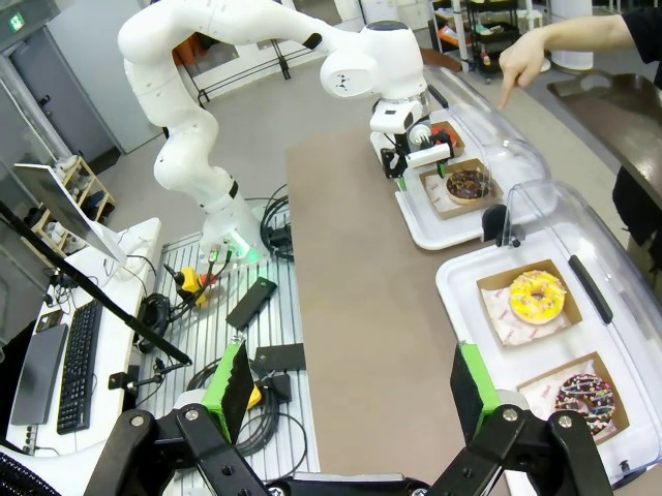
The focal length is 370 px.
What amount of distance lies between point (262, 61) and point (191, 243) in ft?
11.500

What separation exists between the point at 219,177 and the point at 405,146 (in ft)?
1.643

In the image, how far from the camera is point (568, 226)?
419mm

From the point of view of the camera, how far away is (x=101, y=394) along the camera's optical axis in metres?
0.795

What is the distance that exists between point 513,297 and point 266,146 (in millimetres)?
2632

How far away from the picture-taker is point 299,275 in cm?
75.5

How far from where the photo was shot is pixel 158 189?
123.45 inches

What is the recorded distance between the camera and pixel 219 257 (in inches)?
40.12

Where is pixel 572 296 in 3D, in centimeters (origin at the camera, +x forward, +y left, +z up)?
(50.8, -38.4, -6.3)

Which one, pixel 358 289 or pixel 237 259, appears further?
pixel 237 259

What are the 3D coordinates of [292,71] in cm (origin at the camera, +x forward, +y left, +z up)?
(384.2, 43.6, 207.2)

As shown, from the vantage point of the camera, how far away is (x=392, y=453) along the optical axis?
0.486 metres

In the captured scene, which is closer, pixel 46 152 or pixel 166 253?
pixel 166 253

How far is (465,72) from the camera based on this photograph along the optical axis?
281.3 centimetres

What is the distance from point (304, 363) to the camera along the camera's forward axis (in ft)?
2.543

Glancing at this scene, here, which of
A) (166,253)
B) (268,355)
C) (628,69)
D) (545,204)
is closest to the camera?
(545,204)

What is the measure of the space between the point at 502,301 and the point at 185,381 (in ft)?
2.400

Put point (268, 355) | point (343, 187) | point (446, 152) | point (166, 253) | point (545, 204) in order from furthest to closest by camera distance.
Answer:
point (166, 253) > point (343, 187) > point (268, 355) > point (446, 152) > point (545, 204)

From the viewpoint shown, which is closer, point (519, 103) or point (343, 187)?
point (343, 187)

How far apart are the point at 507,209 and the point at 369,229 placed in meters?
0.303

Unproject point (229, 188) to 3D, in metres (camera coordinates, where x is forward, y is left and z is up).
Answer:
(0.936, 0.264, 0.176)

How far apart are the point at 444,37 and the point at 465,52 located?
1.054 ft

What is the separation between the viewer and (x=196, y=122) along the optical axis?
809 millimetres
